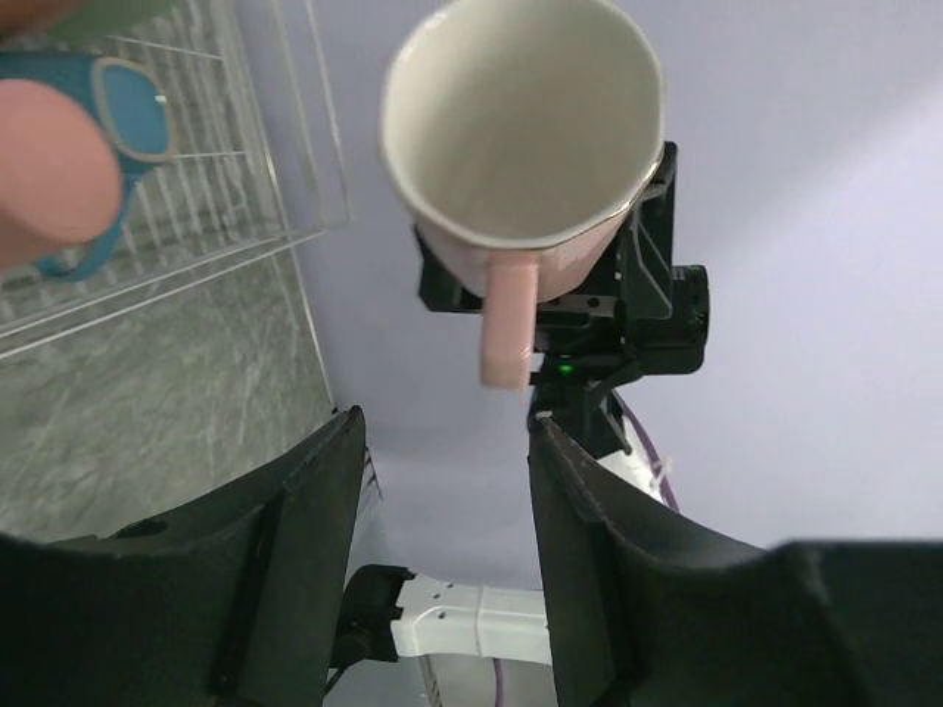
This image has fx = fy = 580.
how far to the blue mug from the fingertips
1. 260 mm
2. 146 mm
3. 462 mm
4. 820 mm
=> 1
